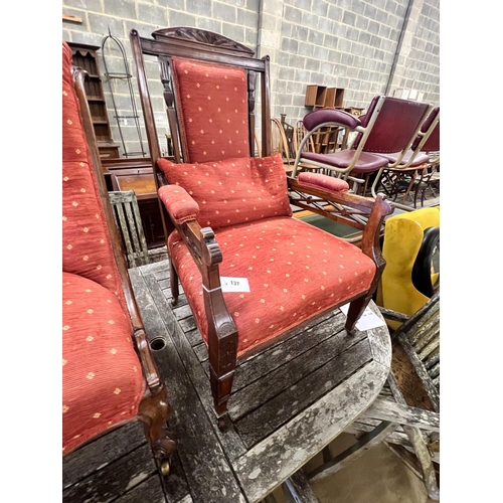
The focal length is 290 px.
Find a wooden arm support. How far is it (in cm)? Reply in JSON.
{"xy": [214, 310], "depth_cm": 64.9}
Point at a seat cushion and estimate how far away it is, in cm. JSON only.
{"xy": [277, 276], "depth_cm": 77.6}
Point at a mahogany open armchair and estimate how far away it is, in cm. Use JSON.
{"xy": [99, 301], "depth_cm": 63.1}
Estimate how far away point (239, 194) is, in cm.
103.4
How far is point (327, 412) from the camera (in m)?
0.833
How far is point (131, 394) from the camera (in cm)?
53.5
